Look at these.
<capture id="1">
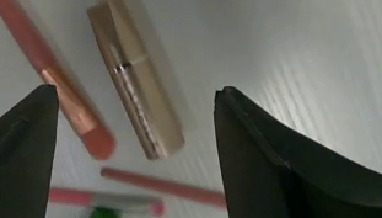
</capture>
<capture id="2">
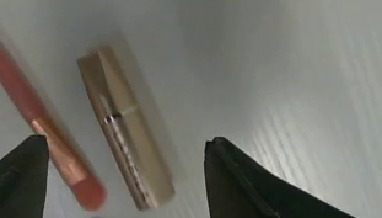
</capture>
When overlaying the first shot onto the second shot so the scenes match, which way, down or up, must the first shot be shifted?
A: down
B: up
A
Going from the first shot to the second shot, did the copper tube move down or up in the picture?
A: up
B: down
B
